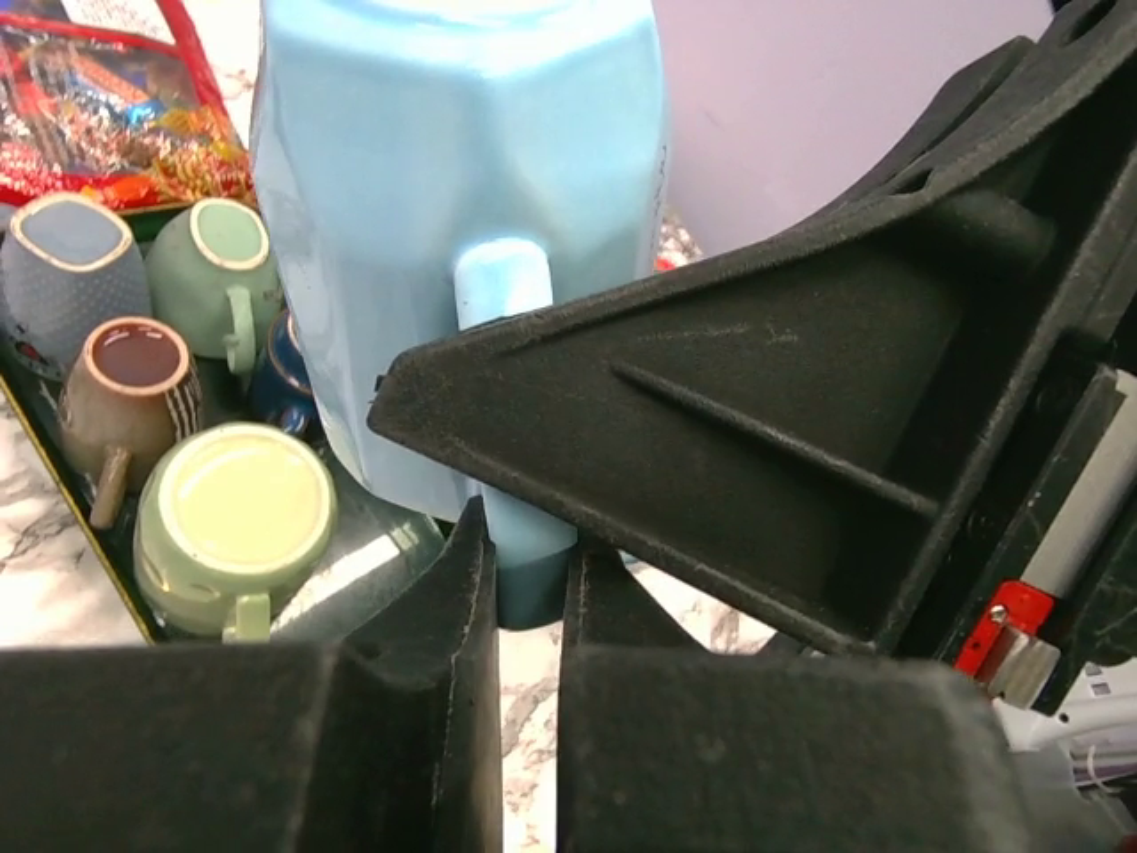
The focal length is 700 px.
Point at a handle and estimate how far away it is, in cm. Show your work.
Position in the image: (116, 462)
Endpoints: (102, 528), (120, 448)
Apparent size = √((120 − 102)² + (528 − 448)²) = 82 px
Real size ≈ 4.0 cm
Distance from the camera = focal length × real size ÷ apparent size = 700 × 4.0 ÷ 82 = 34.1 cm
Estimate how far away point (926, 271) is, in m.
0.101
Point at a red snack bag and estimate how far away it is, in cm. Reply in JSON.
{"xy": [112, 107], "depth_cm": 43.1}
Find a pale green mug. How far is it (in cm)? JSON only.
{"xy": [235, 523], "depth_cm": 30.6}
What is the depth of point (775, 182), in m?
0.731
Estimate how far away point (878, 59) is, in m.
0.632
